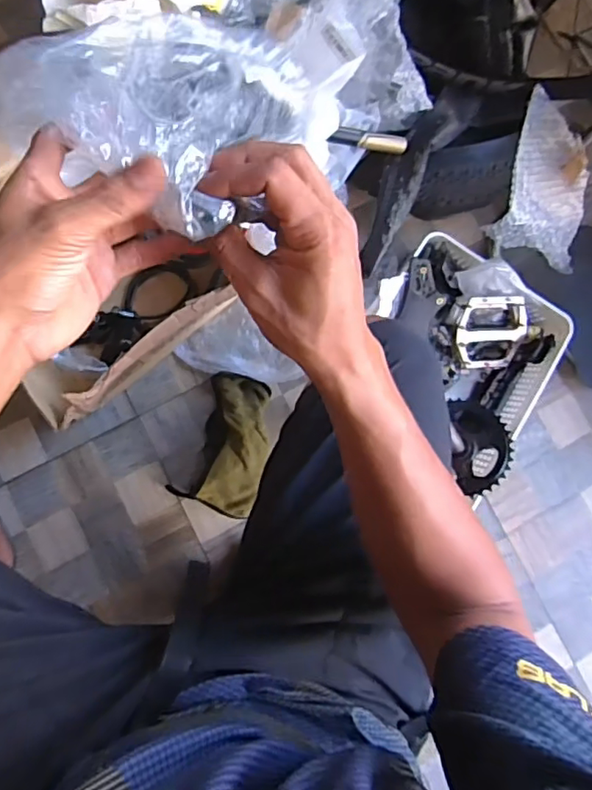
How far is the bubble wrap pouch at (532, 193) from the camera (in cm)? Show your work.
Opposite edges: (542, 88), (496, 255)
Actual size ≈ 24.6 cm
Size in pixels = √((542 - 496)² + (255 - 88)²) = 173 px
Focal length ≈ 570 px
Distance from the camera = focal length · actual size / size in pixels = 570 · 24.6 / 173 = 81.1 cm
